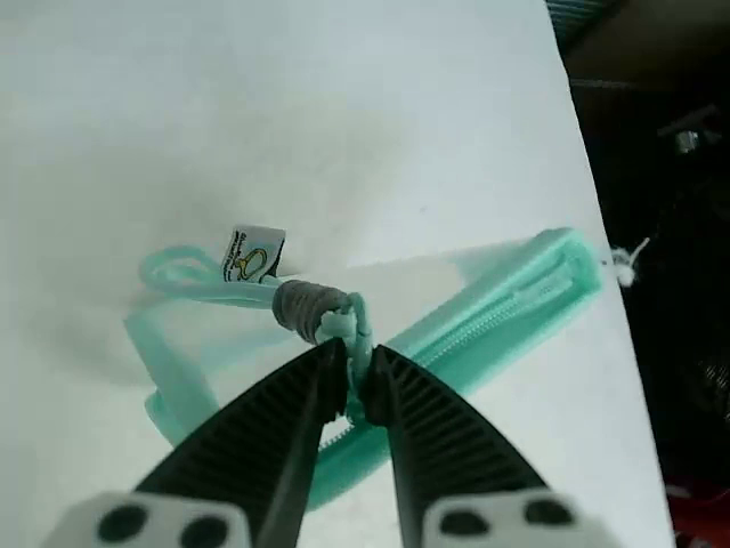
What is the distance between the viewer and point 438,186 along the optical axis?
392mm

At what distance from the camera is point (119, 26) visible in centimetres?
30.4

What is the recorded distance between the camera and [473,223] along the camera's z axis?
1.322 ft

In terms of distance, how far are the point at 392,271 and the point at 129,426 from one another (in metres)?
0.188

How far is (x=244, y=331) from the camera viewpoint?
299 millimetres

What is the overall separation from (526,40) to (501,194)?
0.150 metres

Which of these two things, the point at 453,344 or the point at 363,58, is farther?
the point at 363,58

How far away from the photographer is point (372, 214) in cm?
36.3

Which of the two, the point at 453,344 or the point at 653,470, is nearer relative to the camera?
the point at 453,344

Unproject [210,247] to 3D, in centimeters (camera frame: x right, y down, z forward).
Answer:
(-9.9, -1.6, 31.0)

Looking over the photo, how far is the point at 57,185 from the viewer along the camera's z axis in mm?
278

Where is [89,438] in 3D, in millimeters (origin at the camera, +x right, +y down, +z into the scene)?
(-149, 86, 269)

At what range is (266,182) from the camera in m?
0.331

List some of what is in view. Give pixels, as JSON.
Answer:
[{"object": "teal transparent pouch", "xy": [502, 303]}]

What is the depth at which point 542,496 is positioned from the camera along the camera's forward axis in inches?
3.07

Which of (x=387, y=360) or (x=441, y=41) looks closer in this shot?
(x=387, y=360)

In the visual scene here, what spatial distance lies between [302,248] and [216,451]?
24.9 centimetres

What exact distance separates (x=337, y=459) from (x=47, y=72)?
0.903ft
